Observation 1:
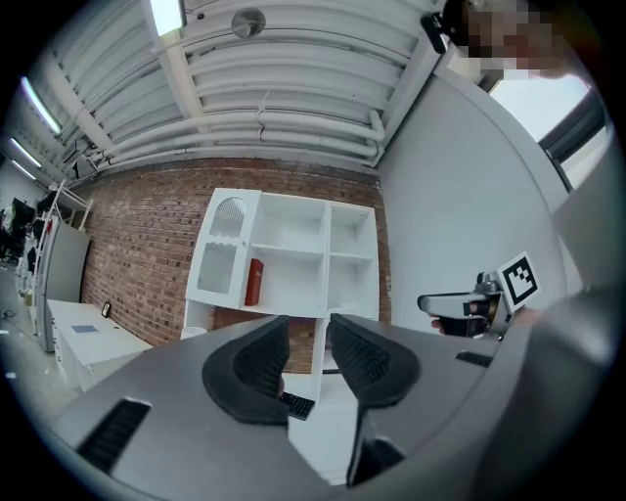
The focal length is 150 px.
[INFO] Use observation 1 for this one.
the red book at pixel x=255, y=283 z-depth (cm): 77.4
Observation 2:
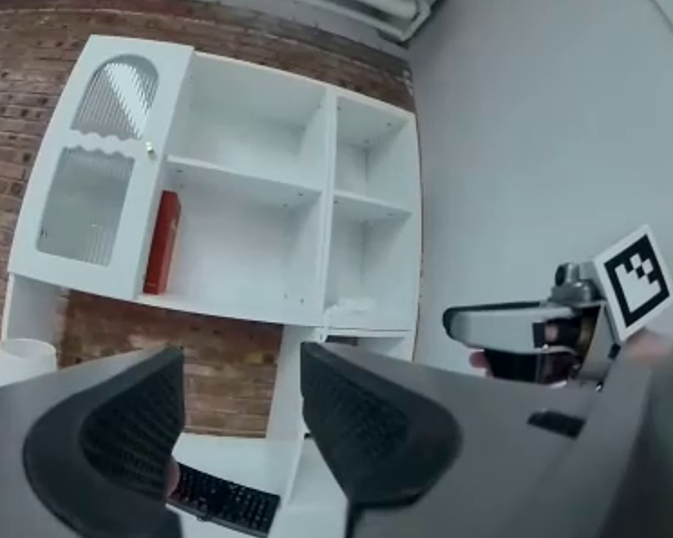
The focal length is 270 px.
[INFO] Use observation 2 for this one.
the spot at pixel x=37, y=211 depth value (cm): 33.1
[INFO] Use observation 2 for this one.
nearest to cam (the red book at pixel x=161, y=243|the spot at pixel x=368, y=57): red book at pixel x=161, y=243
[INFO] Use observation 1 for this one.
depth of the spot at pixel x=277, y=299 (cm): 88.8
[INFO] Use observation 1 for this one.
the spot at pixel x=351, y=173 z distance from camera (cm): 136.1
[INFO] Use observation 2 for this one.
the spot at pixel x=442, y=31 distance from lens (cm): 106.7
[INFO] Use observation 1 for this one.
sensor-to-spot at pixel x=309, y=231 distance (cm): 102.9
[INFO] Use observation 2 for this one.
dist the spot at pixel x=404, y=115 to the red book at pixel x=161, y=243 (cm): 81.6
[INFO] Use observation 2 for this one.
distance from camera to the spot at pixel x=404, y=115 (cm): 81.6
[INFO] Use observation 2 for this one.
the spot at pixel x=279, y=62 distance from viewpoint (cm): 93.0
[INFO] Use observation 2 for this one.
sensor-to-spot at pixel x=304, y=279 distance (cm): 69.4
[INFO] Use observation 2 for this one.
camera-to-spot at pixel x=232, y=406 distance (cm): 83.2
